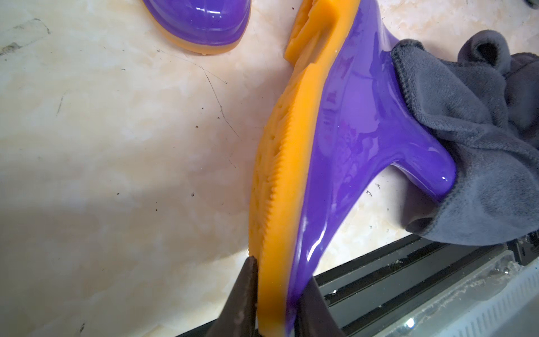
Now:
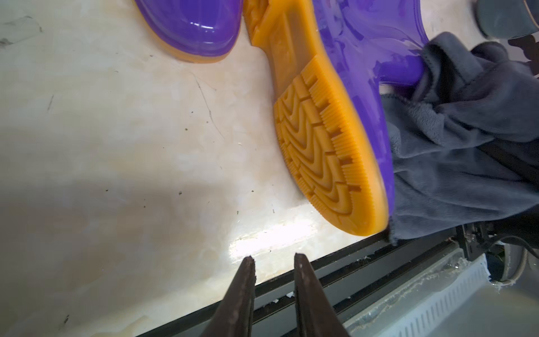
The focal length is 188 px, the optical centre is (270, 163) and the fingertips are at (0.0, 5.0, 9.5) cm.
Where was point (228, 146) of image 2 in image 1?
[241, 142]
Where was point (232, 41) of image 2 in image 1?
[242, 27]
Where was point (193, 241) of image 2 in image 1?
[208, 246]
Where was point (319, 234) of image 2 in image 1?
[344, 236]
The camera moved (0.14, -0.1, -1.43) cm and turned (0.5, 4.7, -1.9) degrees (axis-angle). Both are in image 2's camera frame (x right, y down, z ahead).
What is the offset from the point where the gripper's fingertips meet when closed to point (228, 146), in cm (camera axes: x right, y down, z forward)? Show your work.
Match in image 1: (241, 142)
Lens distortion: small
Corrected for the turn = (241, 142) rotated by (-0.5, -4.7, 1.9) degrees = (226, 142)
Shift in y = 142 − 146 = -4 px, too small to triangulate
Depth by eye ≈ 16.6 cm
Right of the camera = (x − centre x) × depth / focal length = (228 − 270) × 16.6 / 188 = -3.7 cm
Down from the camera = (y − centre y) × depth / focal length = (146 − 163) × 16.6 / 188 = -1.5 cm
Offset = (right, down, depth) − fingertips = (-3.7, -1.5, 16.6) − (0.0, 5.0, 9.5) = (-3.7, -6.5, 7.1) cm
Would the fingertips close on that exact spot? no
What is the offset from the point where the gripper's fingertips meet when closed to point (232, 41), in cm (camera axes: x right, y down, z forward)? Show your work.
Match in image 1: (242, 27)
Lens distortion: small
Corrected for the turn = (242, 27) rotated by (-0.5, -4.7, 1.9) degrees = (231, 26)
Shift in y = 26 − 41 = -15 px
Pixels from centre = 26 − 163 = -137 px
Depth = (focal length × move down − pixels from centre × move ahead) / shift = (188 × (-0.1) − (-137) × (-1.43)) / (-15) = (-18.8 − 195.91) / (-15) = -214.71 / (-15) = 14.3 cm
Right of the camera ≈ -2.9 cm
Down from the camera ≈ -8.7 cm
Offset = (right, down, depth) − fingertips = (-2.9, -8.7, 14.3) − (0.0, 5.0, 9.5) = (-2.9, -13.7, 4.8) cm
Would the fingertips close on that exact spot? no
